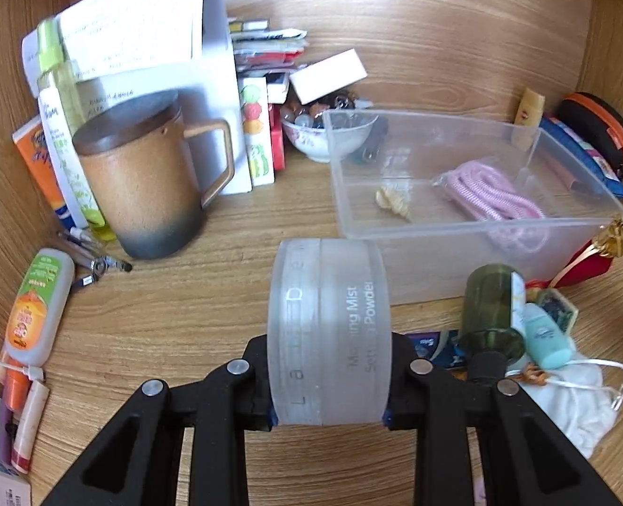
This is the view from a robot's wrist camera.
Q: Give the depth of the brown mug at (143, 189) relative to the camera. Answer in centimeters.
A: Approx. 16.9 cm
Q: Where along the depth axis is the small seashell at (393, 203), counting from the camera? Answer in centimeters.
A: Approx. 23.6 cm
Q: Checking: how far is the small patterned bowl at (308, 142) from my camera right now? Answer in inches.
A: Approx. 10.8 in
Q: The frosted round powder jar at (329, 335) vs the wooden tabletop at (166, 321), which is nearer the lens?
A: The frosted round powder jar
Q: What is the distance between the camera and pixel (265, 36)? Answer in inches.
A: Approx. 8.2 in
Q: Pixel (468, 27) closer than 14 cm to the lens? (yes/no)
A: No
